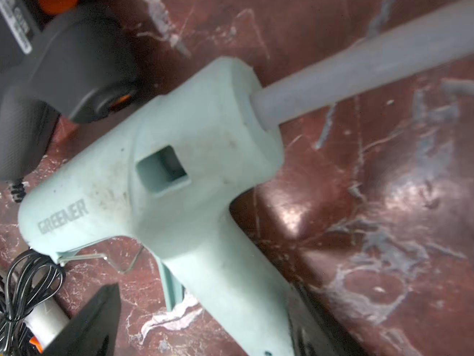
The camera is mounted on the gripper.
What's the remaining forward stroke to the black glue gun at pixel (40,76)? A rough figure will do.
The black glue gun at pixel (40,76) is 4 centimeters ahead.

Is the target, the black glue gun at pixel (40,76), left or right of where the fingers are?
Going by the photo, left.

Is moving up or moving down in the wrist cam view what aims the gripper at the black glue gun at pixel (40,76)?
Needs to go up.

